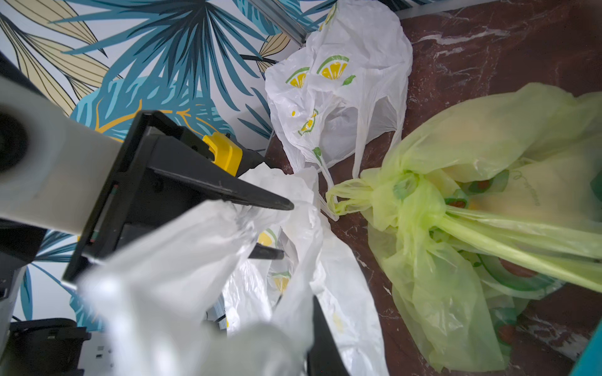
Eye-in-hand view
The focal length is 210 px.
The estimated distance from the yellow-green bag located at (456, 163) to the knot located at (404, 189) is 0.045 metres.
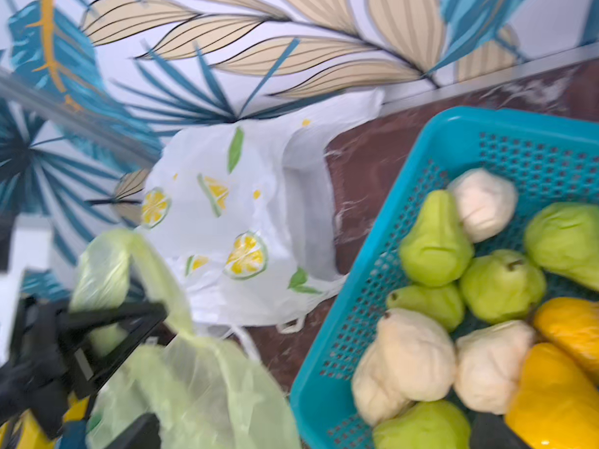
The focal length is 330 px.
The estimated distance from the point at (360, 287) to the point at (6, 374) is 0.292 metres.
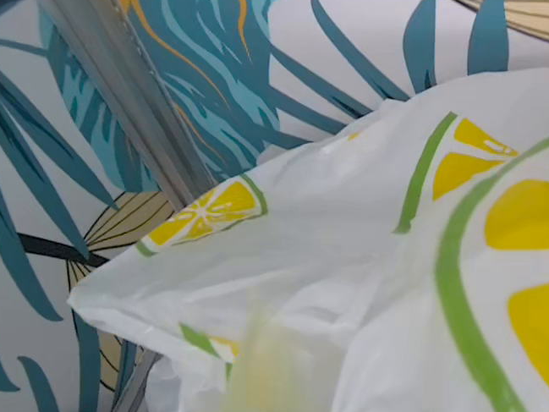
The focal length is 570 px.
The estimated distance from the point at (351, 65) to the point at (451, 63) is 0.078 metres.
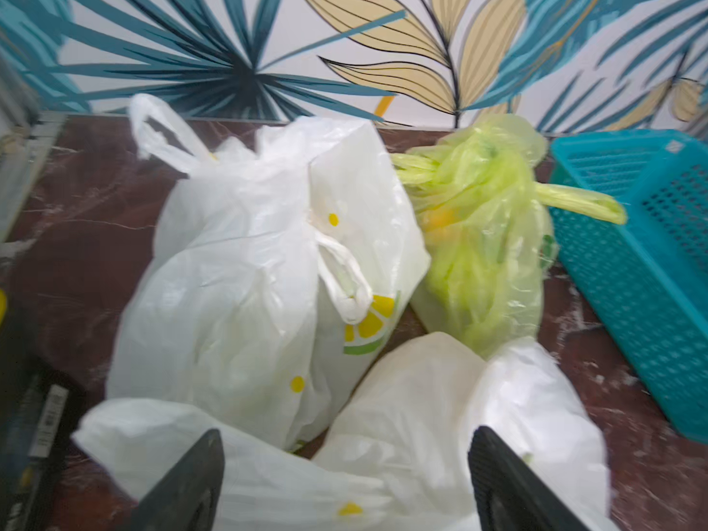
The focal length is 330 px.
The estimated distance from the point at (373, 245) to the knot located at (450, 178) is 0.102 metres.
